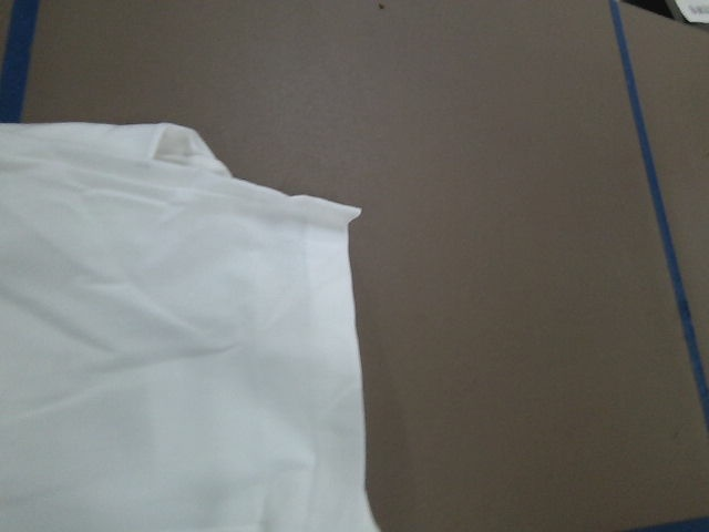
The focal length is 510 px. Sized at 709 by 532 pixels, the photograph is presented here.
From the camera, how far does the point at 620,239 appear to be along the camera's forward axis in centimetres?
34.3

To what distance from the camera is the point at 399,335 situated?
0.260 metres

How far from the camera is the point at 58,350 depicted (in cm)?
20.0

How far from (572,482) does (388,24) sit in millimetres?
287

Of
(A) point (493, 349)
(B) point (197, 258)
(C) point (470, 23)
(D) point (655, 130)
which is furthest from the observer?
(D) point (655, 130)

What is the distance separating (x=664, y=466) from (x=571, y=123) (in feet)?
0.746

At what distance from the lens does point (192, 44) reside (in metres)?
0.264

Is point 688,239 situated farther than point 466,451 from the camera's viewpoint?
Yes

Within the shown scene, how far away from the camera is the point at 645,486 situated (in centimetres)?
29.0

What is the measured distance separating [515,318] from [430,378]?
67 mm

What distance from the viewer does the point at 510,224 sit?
1.018 feet

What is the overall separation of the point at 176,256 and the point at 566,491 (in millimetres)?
231

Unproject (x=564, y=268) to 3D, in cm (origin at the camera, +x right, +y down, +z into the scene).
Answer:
(12.9, 0.3, 31.6)

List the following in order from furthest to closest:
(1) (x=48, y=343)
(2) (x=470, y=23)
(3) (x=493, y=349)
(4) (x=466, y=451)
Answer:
(2) (x=470, y=23) → (3) (x=493, y=349) → (4) (x=466, y=451) → (1) (x=48, y=343)

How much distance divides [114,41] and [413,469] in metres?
0.250

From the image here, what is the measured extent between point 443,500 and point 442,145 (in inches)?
7.68

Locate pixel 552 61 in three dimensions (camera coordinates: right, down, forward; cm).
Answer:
(14.3, -14.7, 37.2)

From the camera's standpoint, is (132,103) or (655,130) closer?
(132,103)

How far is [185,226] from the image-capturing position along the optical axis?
0.234 meters

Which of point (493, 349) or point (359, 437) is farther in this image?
point (493, 349)

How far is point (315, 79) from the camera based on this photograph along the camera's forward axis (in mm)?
287

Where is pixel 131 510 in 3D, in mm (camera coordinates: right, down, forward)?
(-85, 93, 193)

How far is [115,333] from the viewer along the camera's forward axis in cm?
21.0
